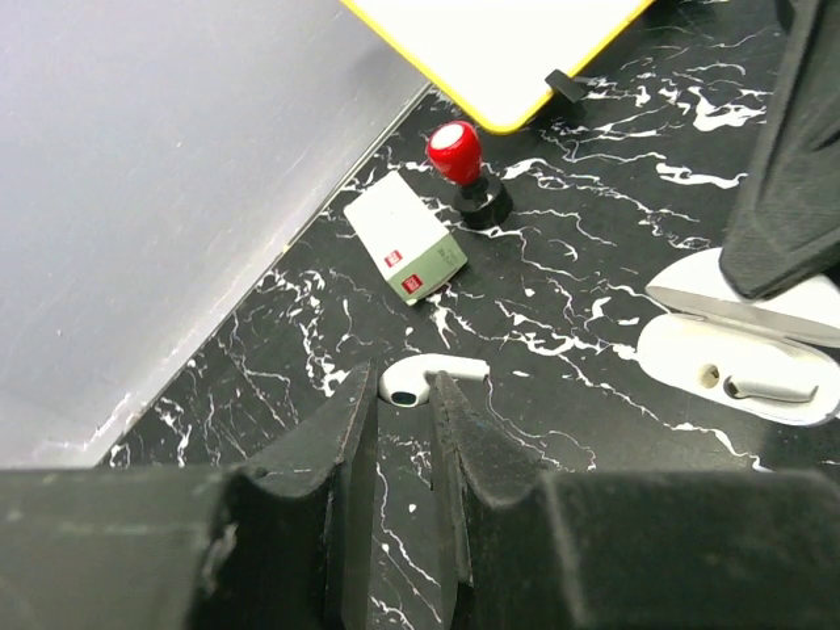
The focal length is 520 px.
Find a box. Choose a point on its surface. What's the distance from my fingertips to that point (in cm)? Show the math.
Where the fingertips would meet: pixel (404, 384), depth: about 14.9 cm
Box: pixel (415, 252), depth: about 35.7 cm
Ahead = object depth - fingertip depth = 35.7 - 14.9 = 20.8 cm
Right of the fingertips: about 0.5 cm
Down from the fingertips: about -6.4 cm
Total distance = sqrt(ahead^2 + right^2 + down^2) = sqrt(20.8^2 + 0.5^2 + (-6.4)^2) = 21.8 cm
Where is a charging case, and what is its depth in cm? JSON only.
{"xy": [722, 337], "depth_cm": 13.4}
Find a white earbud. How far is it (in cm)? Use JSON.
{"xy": [403, 383], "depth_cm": 13.9}
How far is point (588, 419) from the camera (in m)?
0.278
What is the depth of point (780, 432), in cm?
23.2
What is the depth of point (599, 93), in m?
0.408
